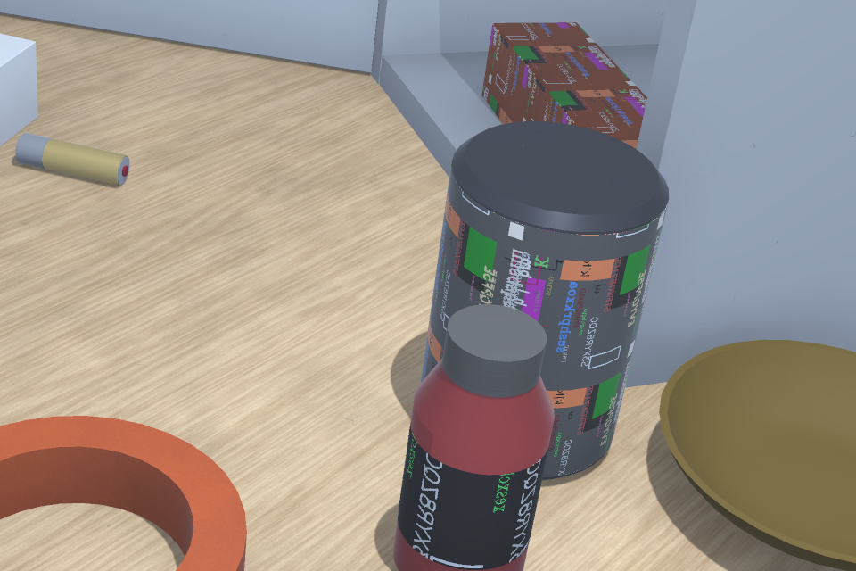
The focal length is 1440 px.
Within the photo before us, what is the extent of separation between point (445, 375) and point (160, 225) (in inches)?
9.55

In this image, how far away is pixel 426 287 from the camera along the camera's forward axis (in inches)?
24.30

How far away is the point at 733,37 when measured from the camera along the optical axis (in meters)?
0.497

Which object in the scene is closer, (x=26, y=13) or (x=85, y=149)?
(x=85, y=149)

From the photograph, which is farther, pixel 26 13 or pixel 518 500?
pixel 26 13

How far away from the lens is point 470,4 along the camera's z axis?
779mm

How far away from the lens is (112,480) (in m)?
0.474

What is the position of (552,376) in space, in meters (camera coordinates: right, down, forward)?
(0.042, 0.030, 0.486)

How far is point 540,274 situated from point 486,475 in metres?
0.072

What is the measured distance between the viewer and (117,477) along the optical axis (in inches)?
18.61

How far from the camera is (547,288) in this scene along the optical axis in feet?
1.535

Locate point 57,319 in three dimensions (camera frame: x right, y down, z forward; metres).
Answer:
(-0.145, 0.013, 0.566)

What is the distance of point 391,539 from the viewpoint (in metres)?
0.482

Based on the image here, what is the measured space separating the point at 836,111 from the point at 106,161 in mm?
319

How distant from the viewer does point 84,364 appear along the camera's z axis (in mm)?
544

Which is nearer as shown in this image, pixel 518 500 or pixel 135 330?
pixel 518 500

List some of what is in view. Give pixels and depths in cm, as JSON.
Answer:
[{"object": "bottle", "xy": [476, 447], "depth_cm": 42.7}, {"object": "can", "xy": [555, 263], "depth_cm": 46.3}]

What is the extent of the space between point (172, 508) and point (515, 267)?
13.5 cm
